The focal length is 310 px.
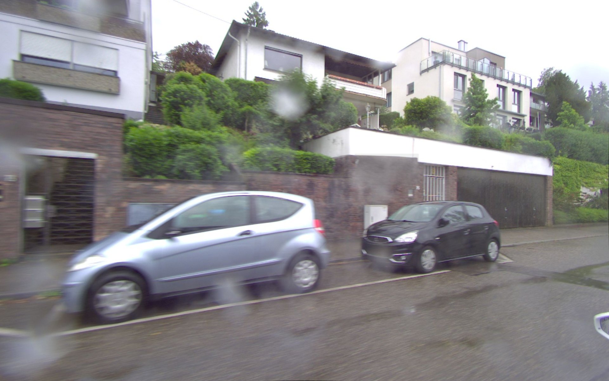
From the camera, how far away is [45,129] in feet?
22.0

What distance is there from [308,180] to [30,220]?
22.7ft

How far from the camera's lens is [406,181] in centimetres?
1213

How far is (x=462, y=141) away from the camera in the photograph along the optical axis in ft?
45.4

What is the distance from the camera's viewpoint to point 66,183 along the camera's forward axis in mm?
9866

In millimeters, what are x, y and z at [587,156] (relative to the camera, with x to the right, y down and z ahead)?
(21295, -2658, 23722)

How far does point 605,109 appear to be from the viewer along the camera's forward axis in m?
69.0

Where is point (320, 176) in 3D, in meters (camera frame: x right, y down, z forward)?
(0.46, -0.52, 10.26)

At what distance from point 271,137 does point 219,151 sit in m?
2.85

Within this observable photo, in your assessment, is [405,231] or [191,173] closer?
[405,231]

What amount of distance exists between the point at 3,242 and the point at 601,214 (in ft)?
95.5

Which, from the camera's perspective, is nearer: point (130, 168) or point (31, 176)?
point (31, 176)

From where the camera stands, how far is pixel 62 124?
22.5ft

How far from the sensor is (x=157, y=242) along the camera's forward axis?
3.98 m

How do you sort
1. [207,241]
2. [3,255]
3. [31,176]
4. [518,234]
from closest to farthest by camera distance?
[207,241], [3,255], [31,176], [518,234]

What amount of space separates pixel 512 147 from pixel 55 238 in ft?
66.4

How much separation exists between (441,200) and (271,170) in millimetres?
8075

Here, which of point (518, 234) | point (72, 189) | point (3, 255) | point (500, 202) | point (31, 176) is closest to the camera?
point (3, 255)

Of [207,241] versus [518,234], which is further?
[518,234]

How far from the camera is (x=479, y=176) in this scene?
1466cm

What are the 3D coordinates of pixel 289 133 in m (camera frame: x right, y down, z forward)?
(-0.71, -2.37, 13.09)

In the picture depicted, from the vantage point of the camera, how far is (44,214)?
6.87 metres

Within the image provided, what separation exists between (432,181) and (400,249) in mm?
7890
